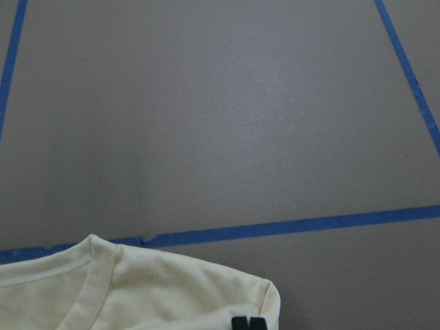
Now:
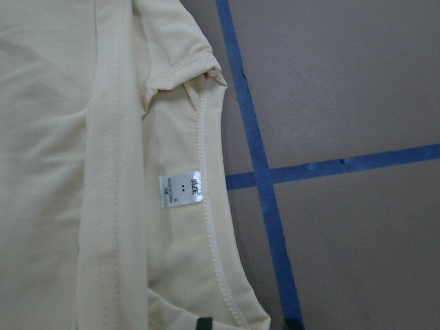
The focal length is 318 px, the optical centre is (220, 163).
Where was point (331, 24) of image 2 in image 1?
[86, 119]
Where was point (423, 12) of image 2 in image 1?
[170, 112]
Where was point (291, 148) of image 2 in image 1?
[4, 235]
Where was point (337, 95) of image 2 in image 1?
[63, 188]
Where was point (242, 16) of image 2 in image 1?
[15, 106]
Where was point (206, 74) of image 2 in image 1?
out of view
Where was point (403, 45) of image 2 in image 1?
[139, 143]
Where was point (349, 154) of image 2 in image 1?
[50, 243]
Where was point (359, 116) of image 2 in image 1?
[73, 208]
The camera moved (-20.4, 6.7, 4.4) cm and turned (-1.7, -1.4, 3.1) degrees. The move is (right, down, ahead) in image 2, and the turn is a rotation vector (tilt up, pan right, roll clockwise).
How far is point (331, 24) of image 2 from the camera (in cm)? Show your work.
Same point in image 1: (86, 119)
Lens distortion: small
Without the rotation = (86, 119) rotated by (1.7, 1.4, -3.1) degrees = (92, 117)
Parallax in x = 92 - 331 = -239 px
Pixels from centre = 92 - 220 = -128 px
Depth = (focal length * move right - pixels from centre * move ahead) / parallax = (318 * (-20.4) - (-128) * 4.4) / (-239) = (-6487.2 - (-563.2)) / (-239) = -5924 / (-239) = 24.8 cm
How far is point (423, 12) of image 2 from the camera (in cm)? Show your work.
Same point in image 1: (170, 112)
Lens distortion: small
Without the rotation = (170, 112) rotated by (1.7, 1.4, -3.1) degrees = (175, 105)
Parallax in x = 175 - 423 = -248 px
Pixels from centre = 175 - 220 = -45 px
Depth = (focal length * move right - pixels from centre * move ahead) / parallax = (318 * (-20.4) - (-45) * 4.4) / (-248) = (-6487.2 - (-198)) / (-248) = -6289.2 / (-248) = 25.4 cm
